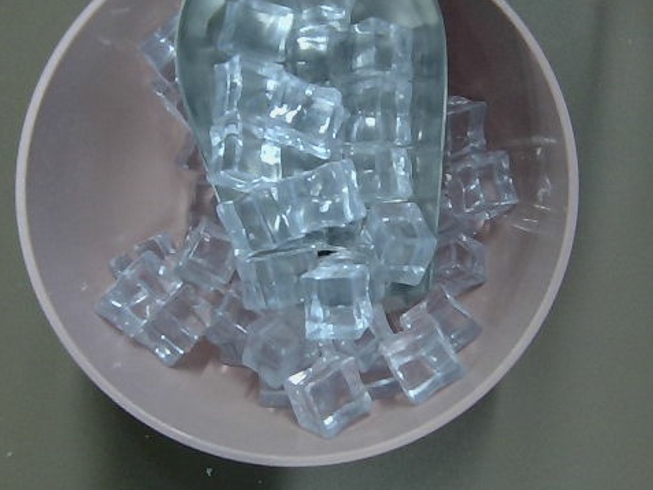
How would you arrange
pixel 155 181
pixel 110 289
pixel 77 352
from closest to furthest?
pixel 77 352 < pixel 110 289 < pixel 155 181

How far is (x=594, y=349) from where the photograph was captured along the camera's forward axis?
0.313 metres

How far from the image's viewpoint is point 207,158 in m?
0.245

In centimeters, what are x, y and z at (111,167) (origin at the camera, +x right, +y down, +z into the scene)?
(-9.3, -3.3, 27.8)

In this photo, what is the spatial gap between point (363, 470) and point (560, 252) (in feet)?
0.504

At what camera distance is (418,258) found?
0.761ft

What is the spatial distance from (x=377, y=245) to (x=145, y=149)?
4.95 inches

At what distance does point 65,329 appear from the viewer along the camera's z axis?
224 mm

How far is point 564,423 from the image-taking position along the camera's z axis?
1.015 ft

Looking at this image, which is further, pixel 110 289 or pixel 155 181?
pixel 155 181

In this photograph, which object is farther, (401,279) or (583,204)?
(583,204)

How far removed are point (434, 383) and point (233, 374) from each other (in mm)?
90

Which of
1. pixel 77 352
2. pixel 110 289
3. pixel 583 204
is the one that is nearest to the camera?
pixel 77 352

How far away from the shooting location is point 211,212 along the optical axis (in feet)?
0.981

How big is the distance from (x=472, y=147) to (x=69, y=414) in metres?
0.234

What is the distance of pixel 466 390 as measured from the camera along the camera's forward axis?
224 millimetres

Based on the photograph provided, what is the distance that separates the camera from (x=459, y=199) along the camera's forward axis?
275 mm

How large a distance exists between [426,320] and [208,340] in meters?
0.094

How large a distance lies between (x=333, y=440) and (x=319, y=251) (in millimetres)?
71

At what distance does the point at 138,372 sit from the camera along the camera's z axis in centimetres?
24.4

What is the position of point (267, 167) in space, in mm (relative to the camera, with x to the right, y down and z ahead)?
(-22, -29, 238)

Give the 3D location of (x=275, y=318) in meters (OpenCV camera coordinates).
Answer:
(-0.019, 0.028, 0.242)

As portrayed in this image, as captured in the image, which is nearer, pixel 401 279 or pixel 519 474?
pixel 401 279
